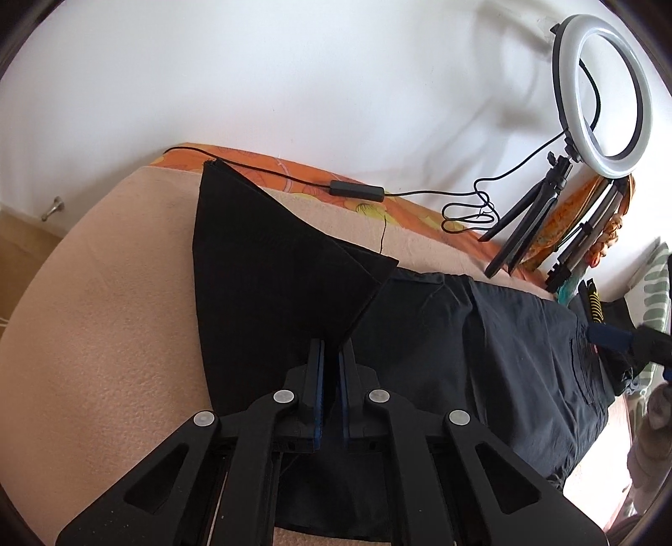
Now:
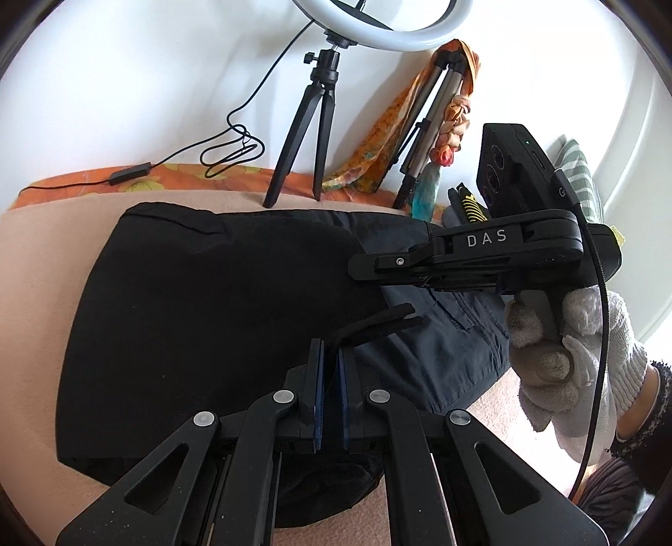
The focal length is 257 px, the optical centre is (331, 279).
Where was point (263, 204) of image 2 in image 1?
[485, 273]
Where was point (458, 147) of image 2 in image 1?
[604, 255]
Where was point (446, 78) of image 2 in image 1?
[610, 192]
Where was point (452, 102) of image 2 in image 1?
[612, 219]
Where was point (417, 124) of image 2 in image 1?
[580, 224]
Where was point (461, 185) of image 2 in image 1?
[591, 280]
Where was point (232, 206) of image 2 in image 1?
[467, 269]
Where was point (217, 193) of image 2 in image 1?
[451, 250]
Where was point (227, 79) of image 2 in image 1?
[467, 133]
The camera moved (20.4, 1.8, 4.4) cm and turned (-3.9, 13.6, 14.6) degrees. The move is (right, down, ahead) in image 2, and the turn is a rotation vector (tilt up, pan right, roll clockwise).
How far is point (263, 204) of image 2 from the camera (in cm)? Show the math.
Match in image 1: (485, 273)
Lens distortion: too large to triangulate
Estimated depth ≈ 29.8 cm
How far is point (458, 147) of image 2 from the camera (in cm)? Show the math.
Match in image 1: (604, 255)
Lens distortion: too large to triangulate
Estimated depth ≈ 32.2 cm
